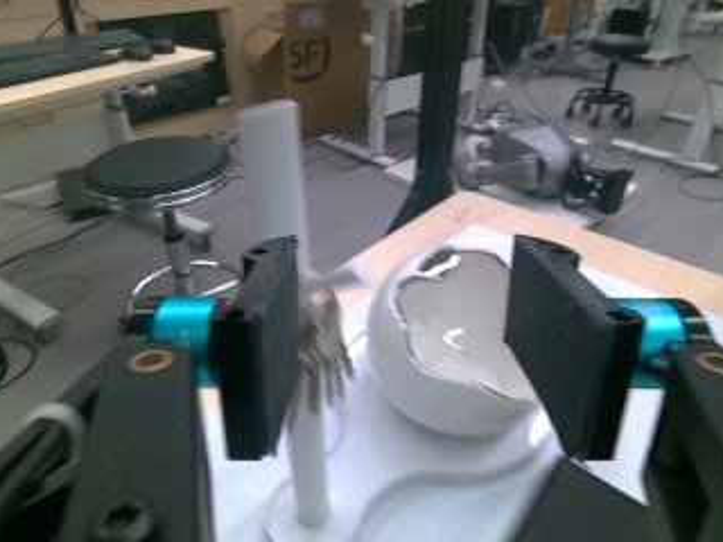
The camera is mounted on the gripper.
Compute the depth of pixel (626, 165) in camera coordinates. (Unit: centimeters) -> Roughly 231.2 cm from the viewpoint.
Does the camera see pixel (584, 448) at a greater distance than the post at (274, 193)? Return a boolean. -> False
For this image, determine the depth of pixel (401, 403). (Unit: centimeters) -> Maybe 32.0 cm.
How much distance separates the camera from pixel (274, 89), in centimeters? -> Maybe 246.3 cm.
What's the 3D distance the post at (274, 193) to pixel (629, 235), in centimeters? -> Roughly 195.3 cm in a straight line.
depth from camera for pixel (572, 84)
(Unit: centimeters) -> 340.6 cm, roughly.
